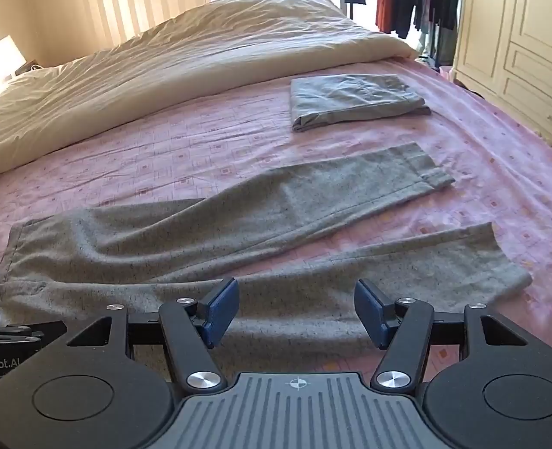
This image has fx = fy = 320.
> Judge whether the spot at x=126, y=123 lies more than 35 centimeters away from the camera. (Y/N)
Y
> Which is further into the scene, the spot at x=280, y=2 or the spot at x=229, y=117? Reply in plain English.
It's the spot at x=280, y=2.
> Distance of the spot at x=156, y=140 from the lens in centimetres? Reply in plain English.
About 66.5 centimeters from the camera.
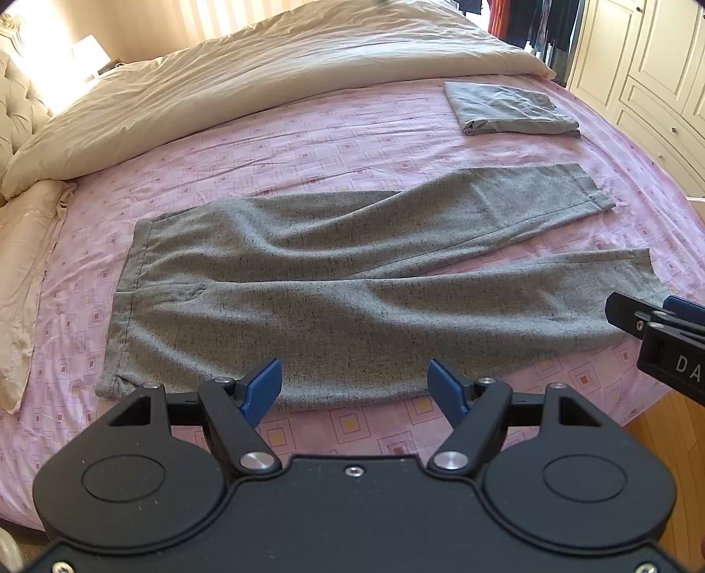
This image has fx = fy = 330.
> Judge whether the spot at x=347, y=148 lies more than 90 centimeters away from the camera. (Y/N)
N
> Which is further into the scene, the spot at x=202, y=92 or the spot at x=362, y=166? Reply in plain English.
It's the spot at x=202, y=92.
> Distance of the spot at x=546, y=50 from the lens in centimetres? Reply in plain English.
About 152.4 centimeters from the camera.
